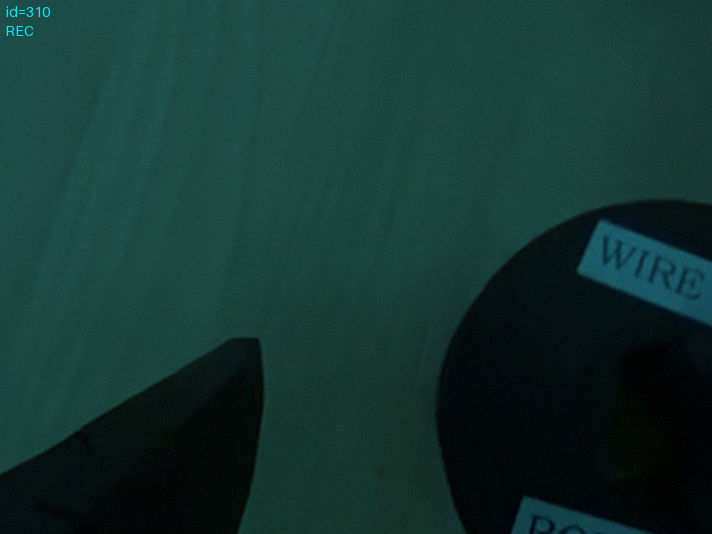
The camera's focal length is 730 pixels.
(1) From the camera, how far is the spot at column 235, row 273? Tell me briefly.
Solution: It's about 5.7 inches away.
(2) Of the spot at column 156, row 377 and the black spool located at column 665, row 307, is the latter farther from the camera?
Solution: No.
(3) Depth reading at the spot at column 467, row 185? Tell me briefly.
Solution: Depth: 5.6 inches.
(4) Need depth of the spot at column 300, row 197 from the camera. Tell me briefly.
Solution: It's roughly 5.7 inches from the lens.
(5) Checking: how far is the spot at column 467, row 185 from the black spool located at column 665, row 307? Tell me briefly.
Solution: That's roughly 2.0 inches.
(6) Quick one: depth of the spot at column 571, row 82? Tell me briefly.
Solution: The camera is 5.7 inches from the spot at column 571, row 82.
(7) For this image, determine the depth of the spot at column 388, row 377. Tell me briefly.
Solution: Maybe 5.5 inches.
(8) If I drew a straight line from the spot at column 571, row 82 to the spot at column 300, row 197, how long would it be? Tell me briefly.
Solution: About 2.3 inches apart.
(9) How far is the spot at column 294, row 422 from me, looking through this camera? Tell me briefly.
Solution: I'd estimate 5.5 inches.
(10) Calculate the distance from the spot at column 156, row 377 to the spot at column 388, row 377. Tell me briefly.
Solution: approx 1.8 inches
